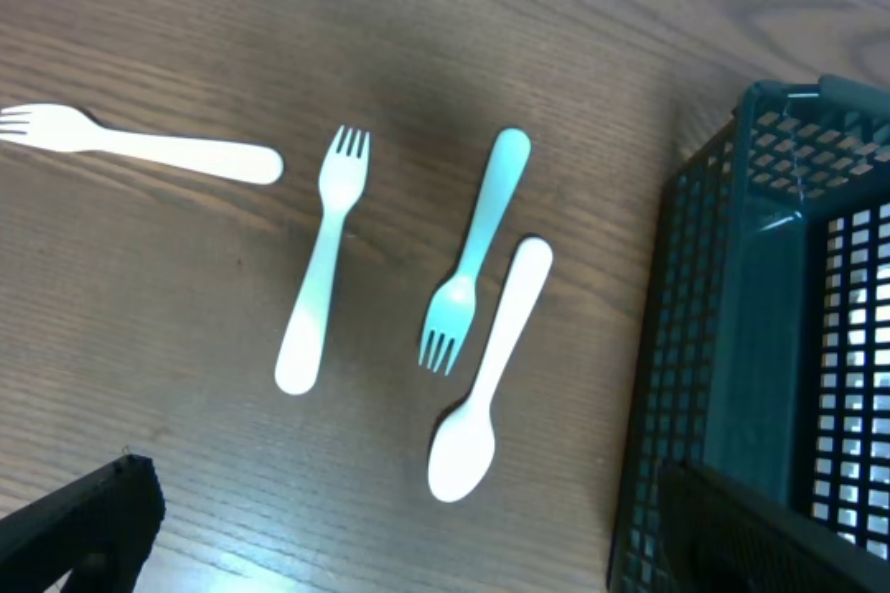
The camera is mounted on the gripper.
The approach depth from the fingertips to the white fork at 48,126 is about 0.238 meters.
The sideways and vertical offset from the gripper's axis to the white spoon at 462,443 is 0.033 meters to the right and 0.129 meters down.
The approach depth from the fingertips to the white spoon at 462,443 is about 0.157 meters.
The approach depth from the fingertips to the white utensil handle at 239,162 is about 0.240 meters.
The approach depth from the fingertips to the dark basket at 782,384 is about 0.199 meters.
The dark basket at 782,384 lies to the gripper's right.
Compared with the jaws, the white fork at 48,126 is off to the left.
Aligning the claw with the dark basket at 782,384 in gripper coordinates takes 0.234 meters to the right and 0.120 meters down.
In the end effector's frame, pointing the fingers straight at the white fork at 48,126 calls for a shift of 0.199 meters to the left and 0.028 meters up.
